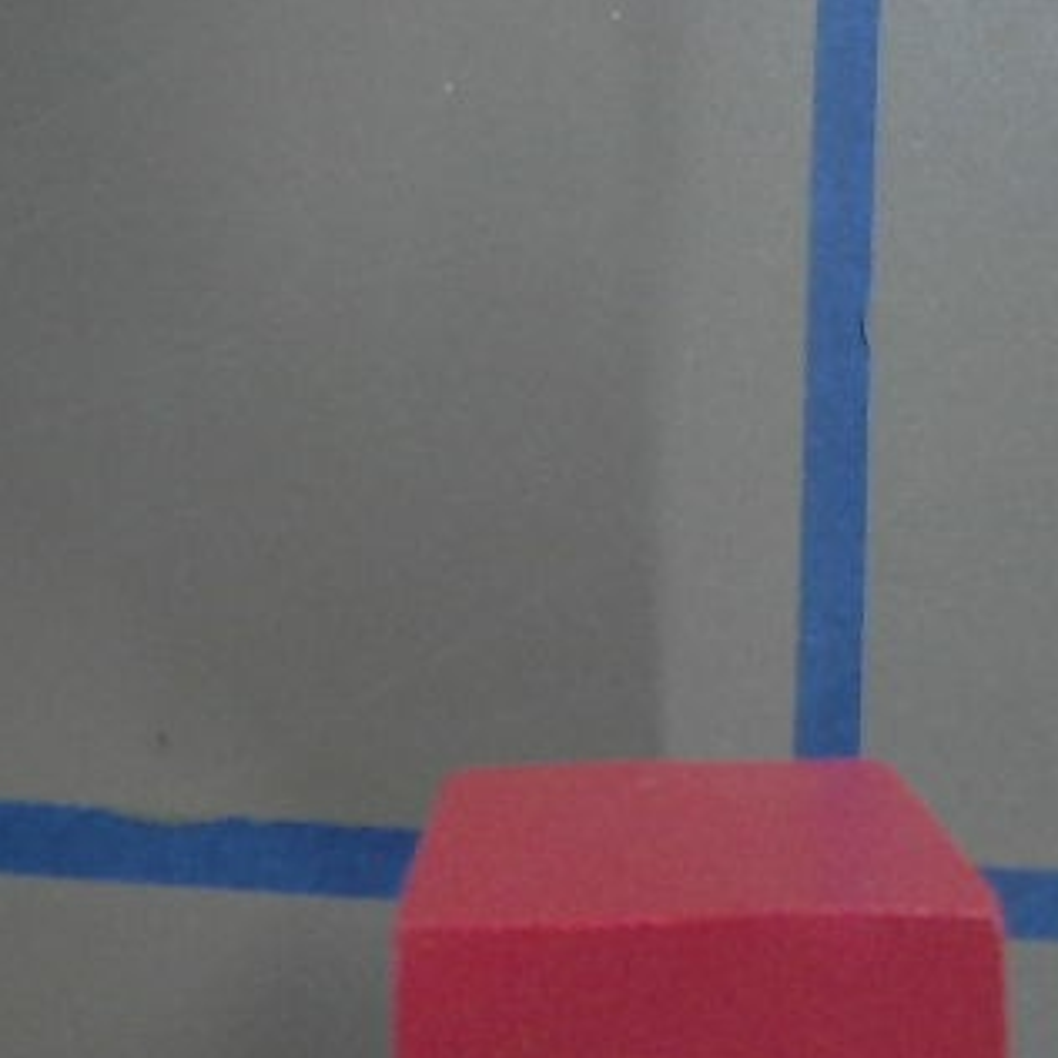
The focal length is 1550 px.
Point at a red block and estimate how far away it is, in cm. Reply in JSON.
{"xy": [631, 939], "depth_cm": 13.5}
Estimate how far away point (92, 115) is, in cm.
23.6
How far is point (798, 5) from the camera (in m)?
0.244
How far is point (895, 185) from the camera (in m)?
0.242
